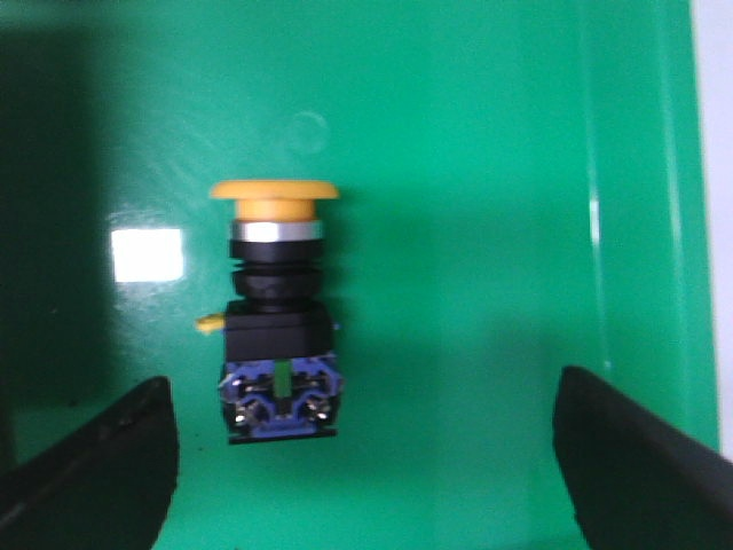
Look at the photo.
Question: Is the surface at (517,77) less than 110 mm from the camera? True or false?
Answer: false

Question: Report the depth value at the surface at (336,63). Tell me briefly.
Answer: 201 mm or so.

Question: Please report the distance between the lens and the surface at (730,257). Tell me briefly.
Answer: 234 mm or so.

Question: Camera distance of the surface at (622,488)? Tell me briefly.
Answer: About 91 mm from the camera.

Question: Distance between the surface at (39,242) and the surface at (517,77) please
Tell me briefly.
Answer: Around 177 mm, point to point.

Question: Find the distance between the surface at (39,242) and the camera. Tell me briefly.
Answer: About 178 mm from the camera.

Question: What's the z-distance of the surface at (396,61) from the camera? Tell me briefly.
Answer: Looks like 207 mm.

